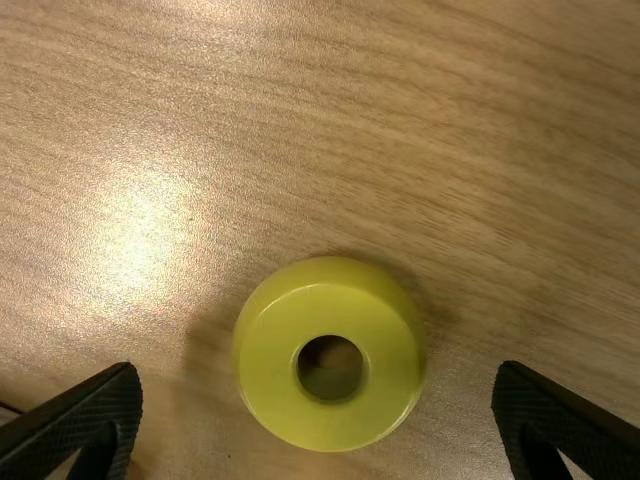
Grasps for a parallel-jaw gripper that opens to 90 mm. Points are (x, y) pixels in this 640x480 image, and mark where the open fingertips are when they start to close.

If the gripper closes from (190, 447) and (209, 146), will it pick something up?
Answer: No

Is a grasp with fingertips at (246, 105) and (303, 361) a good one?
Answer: No

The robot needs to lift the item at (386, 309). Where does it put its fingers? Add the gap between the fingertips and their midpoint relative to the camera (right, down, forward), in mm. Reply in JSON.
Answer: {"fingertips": [[198, 330], [460, 341]], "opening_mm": 70, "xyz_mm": [4, 25, 104]}

